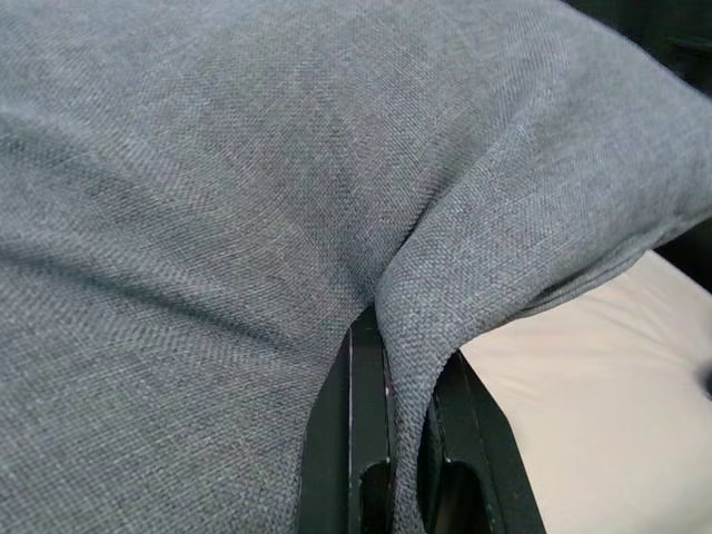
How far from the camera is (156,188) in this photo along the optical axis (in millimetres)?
87

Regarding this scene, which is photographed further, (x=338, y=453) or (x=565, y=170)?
(x=565, y=170)

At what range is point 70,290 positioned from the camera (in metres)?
0.083

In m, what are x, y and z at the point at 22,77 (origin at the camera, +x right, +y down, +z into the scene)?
(-0.069, -0.038, 0.093)

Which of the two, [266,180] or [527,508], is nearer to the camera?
[527,508]

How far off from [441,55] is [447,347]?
0.258 ft

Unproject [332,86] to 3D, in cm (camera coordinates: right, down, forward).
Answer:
(-0.6, -4.2, 10.6)

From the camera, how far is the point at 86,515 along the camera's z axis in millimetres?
69

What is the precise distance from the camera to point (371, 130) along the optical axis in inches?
4.14

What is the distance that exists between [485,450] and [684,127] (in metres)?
0.108

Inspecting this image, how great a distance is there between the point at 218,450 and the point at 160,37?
0.089 m

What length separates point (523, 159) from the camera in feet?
0.331

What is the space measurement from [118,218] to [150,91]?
0.030 metres

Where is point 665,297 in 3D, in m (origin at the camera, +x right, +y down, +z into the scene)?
(0.586, 0.068, 0.850)

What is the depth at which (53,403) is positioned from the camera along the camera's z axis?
0.247ft

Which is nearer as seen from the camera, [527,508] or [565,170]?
[527,508]

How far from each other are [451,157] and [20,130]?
8.9 centimetres

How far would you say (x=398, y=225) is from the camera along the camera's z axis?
0.333ft

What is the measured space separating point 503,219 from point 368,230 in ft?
0.096

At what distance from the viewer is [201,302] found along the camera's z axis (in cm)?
8.8

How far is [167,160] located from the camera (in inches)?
3.55
